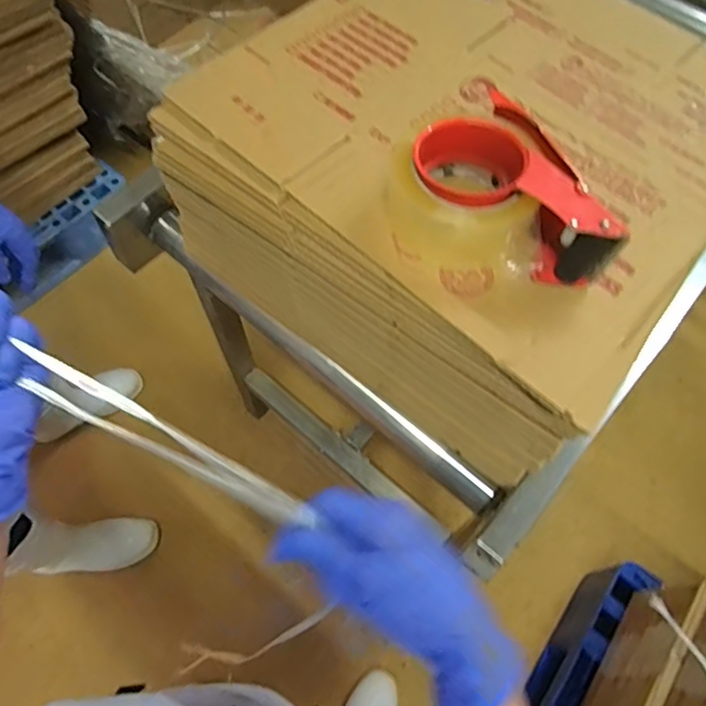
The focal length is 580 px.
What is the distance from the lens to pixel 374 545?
0.30 meters

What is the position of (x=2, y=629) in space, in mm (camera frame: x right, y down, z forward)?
(-703, 554, 1153)

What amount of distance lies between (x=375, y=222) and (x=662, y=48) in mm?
606

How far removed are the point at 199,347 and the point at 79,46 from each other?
768mm

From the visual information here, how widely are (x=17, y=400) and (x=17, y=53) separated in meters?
1.24

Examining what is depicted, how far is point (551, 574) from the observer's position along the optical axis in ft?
4.06

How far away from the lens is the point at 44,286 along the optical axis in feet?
5.12

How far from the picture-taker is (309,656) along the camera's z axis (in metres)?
1.09

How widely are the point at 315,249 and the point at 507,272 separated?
150 millimetres

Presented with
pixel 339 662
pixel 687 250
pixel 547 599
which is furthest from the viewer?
pixel 547 599

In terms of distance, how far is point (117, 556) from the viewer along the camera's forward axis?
3.946 feet

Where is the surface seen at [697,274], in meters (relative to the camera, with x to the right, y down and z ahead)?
(0.370, -0.084, 0.619)

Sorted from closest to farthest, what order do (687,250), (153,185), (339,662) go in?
1. (687,250)
2. (153,185)
3. (339,662)

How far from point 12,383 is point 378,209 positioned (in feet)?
0.91

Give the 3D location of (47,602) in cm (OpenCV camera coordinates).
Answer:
(-62.9, 51.4, 118.4)

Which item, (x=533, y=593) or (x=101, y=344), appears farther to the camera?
(x=101, y=344)

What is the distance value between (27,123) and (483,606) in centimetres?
145.0

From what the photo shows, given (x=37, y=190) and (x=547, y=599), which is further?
(x=37, y=190)

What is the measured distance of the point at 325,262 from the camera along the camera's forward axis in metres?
0.46

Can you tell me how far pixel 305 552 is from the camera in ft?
1.00

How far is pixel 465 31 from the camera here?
54.3 cm

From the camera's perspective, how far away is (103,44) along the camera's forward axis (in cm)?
133.3
